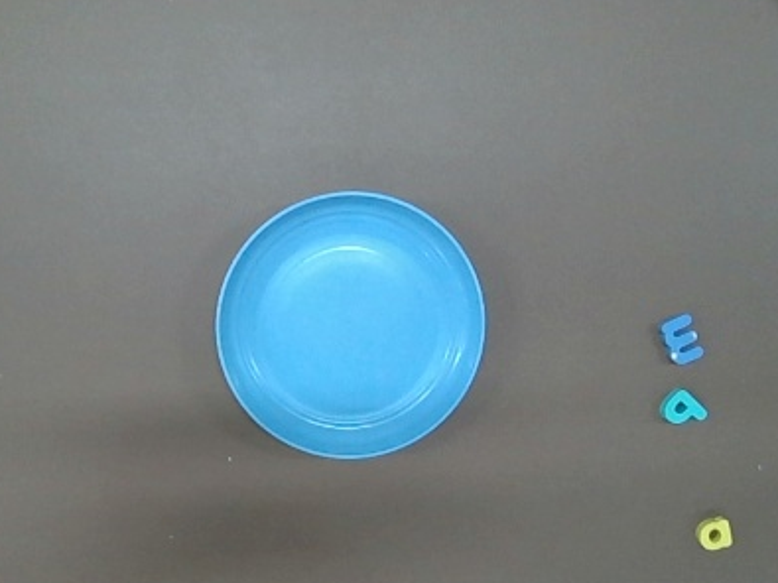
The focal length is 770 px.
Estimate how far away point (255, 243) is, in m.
0.553
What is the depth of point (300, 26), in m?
0.547
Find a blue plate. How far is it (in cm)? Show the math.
Position in the image: (351, 302)
Edges: (217, 324), (483, 324)
Span in the image = 483 - 217 = 266 px
Physical span ~ 19.6 cm
Depth = focal length * physical span / span in the image = 770 * 19.6 / 266 = 56.7 cm
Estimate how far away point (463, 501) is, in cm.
61.0
